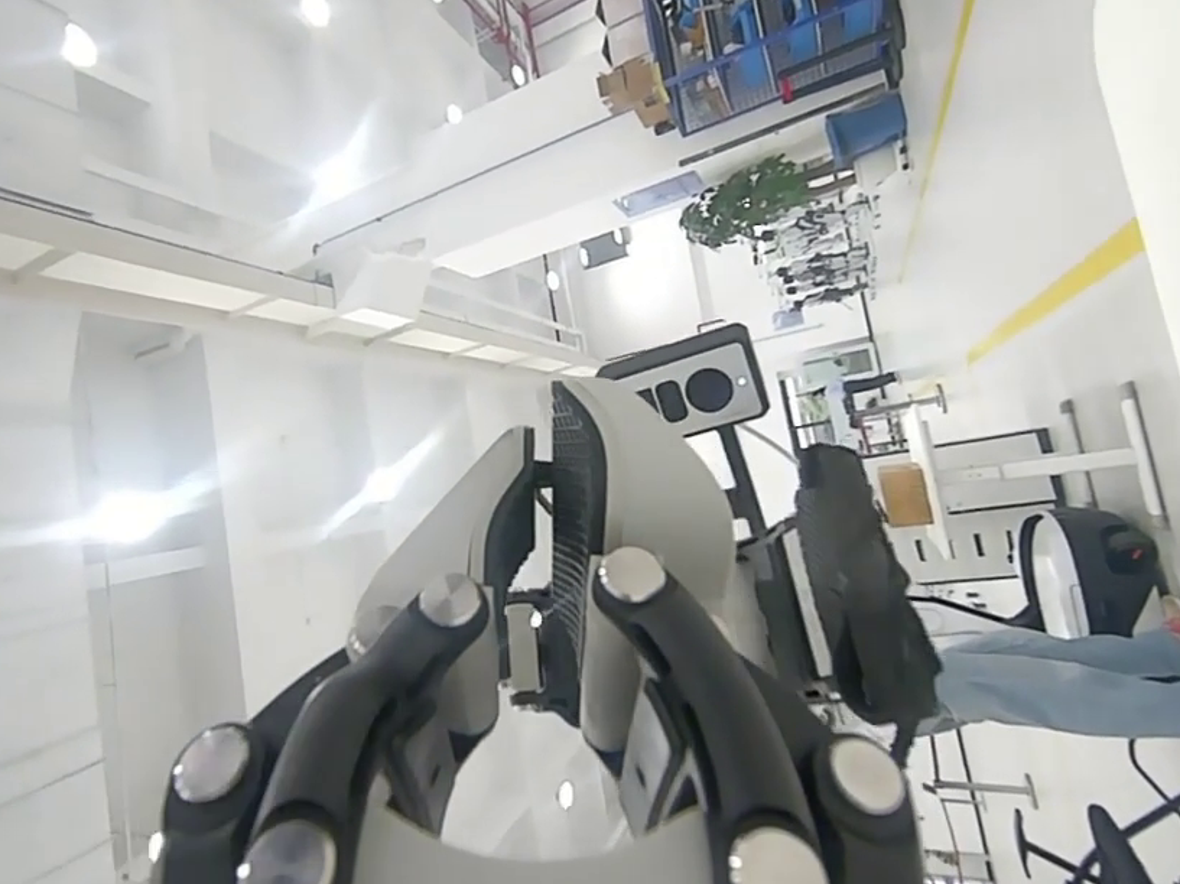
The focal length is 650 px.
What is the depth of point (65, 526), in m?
4.163
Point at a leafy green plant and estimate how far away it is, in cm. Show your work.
Location: (763, 192)
Endpoints: (690, 240), (801, 170)
Apparent size = sqrt((801 - 690)**2 + (240 - 170)**2) = 131 px
Real size ~ 109.6 cm
Distance = focal length * real size / apparent size = 650 * 109.6 / 131 = 543.8 cm
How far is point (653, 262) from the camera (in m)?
7.450
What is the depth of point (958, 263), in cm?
403.5
